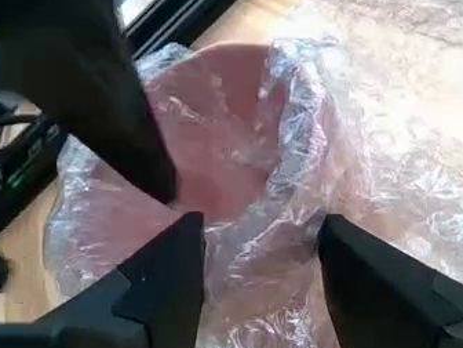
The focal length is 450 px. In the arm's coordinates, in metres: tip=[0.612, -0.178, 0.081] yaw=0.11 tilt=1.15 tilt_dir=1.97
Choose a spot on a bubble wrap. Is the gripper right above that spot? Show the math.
Bubble wrap: pixel (261, 267)
Where the gripper would land: (266, 234)
Offset right in the image ≈ -0.006 m
Offset up in the image ≈ -0.004 m
Image right, in the arm's axes = (cos(yaw), sin(yaw)) = (cos(0.11), sin(0.11)) = (0.994, 0.110)
Image up, in the arm's axes = (-sin(yaw), cos(yaw)) = (-0.110, 0.994)
Move = offset right × image right + offset up × image up = -0.006 × (0.994, 0.110) + (-0.004) × (-0.110, 0.994) = (-0.006, -0.005) m
Goal = tip + move = (0.612, -0.178) + (-0.006, -0.005) = (0.606, -0.183) m
Length of the move = √((-0.006)² + (-0.005)²) = 0.008 m
Lined up (within 0.02 m)? 0.008 < 0.02, so yes
